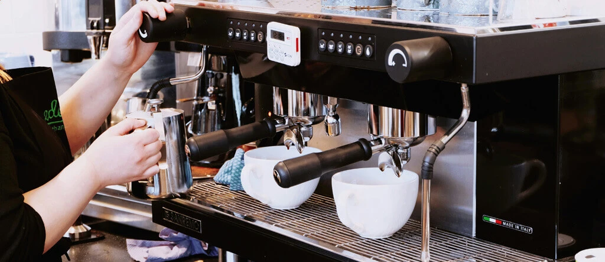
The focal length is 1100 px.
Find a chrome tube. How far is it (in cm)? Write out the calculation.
Position in the image: (461, 116)
Edges: (446, 143), (468, 86)
Size in pixels = sqrt((468 - 446)^2 + (143 - 86)^2) = 61 px
Physical size ≈ 6.8 cm
Distance = focal length * physical size / size in pixels = 1100 * 6.8 / 61 = 122.6 cm
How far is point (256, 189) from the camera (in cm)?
152.4
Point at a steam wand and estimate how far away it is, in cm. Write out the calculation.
Position in the image: (179, 80)
Edges: (145, 102), (207, 59)
Size in pixels = sqrt((207 - 145)^2 + (102 - 59)^2) = 75 px
Physical size ≈ 10.9 cm
Distance = focal length * physical size / size in pixels = 1100 * 10.9 / 75 = 159.9 cm
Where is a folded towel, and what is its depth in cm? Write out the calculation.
Position in the image: (231, 172)
Edges: (229, 188), (240, 148)
Size in pixels = sqrt((240 - 229)^2 + (188 - 148)^2) = 41 px
Physical size ≈ 6.2 cm
Distance = focal length * physical size / size in pixels = 1100 * 6.2 / 41 = 166.3 cm
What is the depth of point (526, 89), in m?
1.309
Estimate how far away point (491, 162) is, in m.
1.370
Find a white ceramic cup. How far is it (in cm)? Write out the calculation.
Position in the image: (374, 200)
Edges: (334, 199), (416, 201)
Size in pixels = sqrt((416 - 334)^2 + (201 - 199)^2) = 82 px
Physical size ≈ 10.3 cm
Distance = focal length * physical size / size in pixels = 1100 * 10.3 / 82 = 138.2 cm
